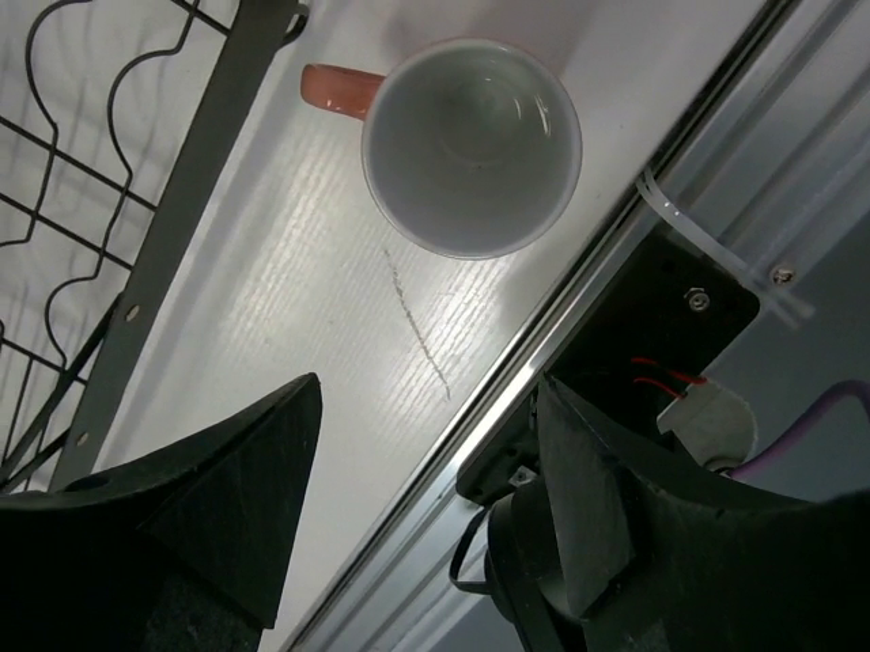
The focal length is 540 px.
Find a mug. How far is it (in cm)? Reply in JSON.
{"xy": [472, 143], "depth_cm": 24.7}
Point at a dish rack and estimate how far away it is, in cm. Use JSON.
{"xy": [68, 359], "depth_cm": 31.2}
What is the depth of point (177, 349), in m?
0.32
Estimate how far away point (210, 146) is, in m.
0.21
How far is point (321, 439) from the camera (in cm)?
34.6
